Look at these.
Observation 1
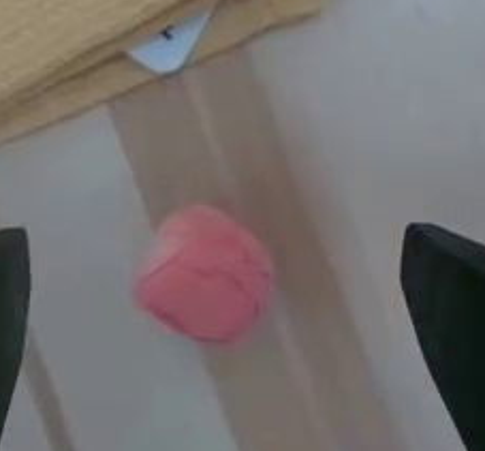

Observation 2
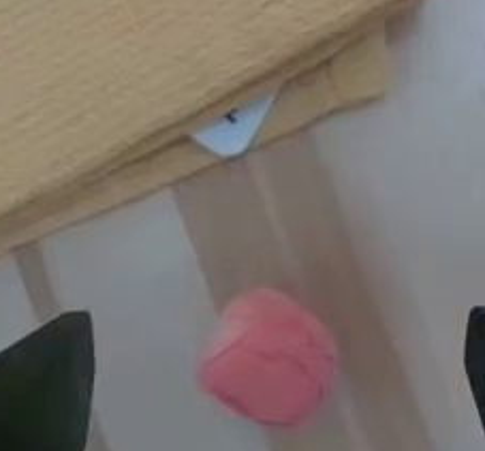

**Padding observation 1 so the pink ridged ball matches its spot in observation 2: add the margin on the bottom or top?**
top

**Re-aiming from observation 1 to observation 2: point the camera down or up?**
up

